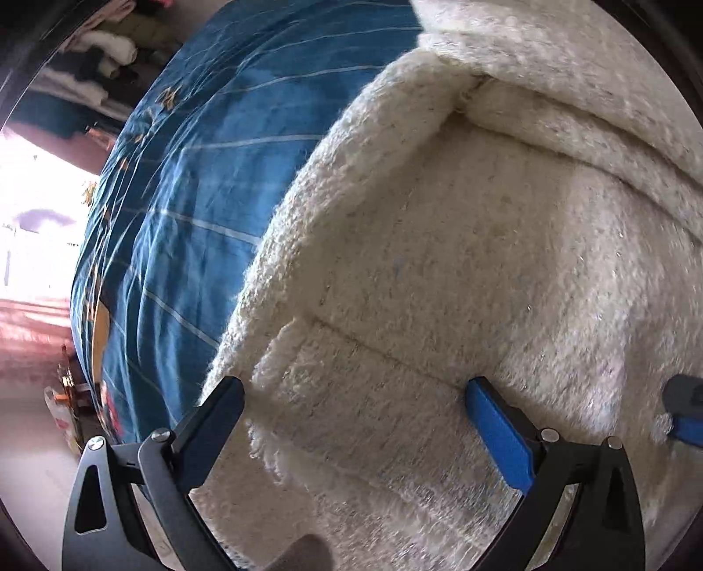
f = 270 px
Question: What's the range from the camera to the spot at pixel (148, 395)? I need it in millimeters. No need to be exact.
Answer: 151 millimetres

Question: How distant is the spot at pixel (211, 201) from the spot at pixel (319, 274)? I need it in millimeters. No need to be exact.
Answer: 113 millimetres

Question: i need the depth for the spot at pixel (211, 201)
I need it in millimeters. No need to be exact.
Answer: 155 millimetres

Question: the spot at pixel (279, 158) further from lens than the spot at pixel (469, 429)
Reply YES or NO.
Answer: YES

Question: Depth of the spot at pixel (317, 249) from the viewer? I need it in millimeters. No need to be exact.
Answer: 100 millimetres

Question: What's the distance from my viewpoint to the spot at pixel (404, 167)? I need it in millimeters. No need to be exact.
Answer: 100 millimetres

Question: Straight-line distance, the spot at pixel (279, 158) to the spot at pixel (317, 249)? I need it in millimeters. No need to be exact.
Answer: 77 millimetres

